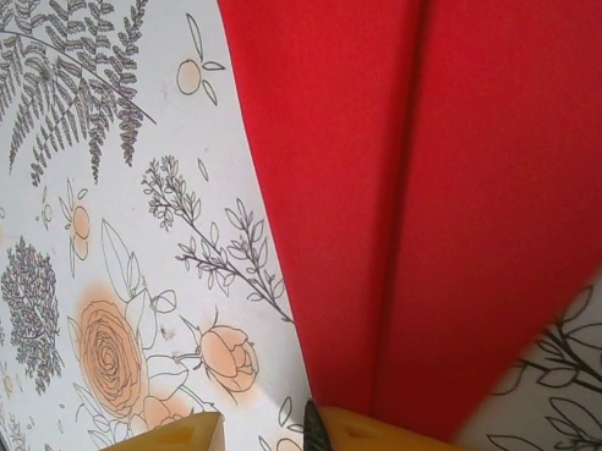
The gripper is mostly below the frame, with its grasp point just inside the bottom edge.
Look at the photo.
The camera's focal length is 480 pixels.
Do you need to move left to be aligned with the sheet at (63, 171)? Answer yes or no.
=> Yes
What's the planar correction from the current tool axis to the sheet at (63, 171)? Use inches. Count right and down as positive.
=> (-2.6, -1.1)
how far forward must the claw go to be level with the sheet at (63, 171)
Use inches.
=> 3.3
